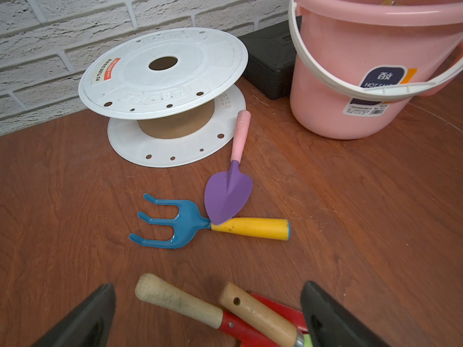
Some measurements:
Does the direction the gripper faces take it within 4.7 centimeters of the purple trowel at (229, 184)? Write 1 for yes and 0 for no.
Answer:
0
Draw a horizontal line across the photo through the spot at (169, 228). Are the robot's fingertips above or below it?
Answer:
below
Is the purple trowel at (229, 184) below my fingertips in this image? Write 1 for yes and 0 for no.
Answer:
0
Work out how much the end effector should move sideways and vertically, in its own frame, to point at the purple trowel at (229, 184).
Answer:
right 3.2 centimeters / down 5.6 centimeters
